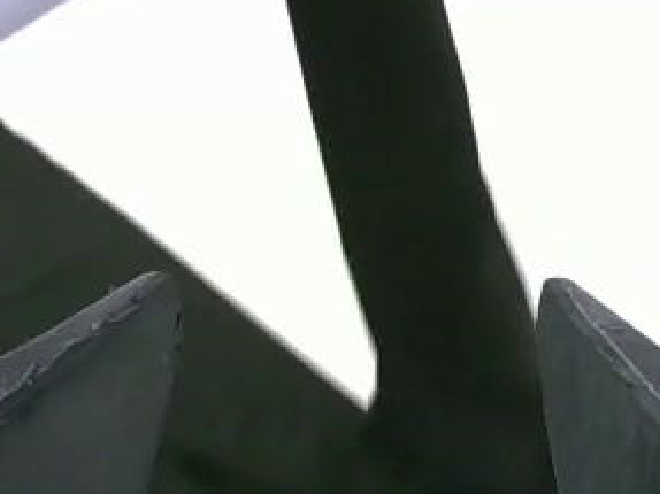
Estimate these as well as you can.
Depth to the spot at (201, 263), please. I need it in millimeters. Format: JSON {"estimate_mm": 610}
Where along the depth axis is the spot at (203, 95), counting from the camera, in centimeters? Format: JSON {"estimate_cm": 71.2}
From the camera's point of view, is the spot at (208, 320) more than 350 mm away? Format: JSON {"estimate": true}
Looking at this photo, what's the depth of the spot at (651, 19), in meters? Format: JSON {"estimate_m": 0.620}
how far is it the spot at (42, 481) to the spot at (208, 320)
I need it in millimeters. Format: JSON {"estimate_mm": 479}
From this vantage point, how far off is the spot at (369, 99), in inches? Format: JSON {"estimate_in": 9.0}
